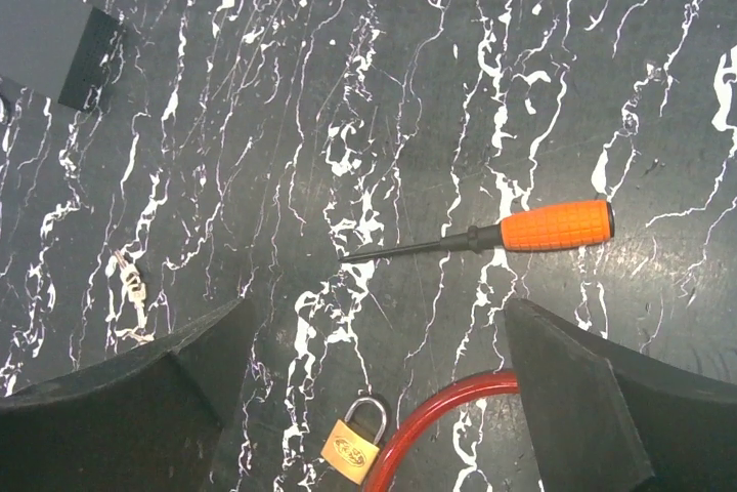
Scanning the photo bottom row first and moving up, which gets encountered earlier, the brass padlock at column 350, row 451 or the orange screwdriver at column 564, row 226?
the brass padlock

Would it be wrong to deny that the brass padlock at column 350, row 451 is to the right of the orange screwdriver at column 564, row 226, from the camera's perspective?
no

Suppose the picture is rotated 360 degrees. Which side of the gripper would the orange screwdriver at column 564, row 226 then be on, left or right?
right

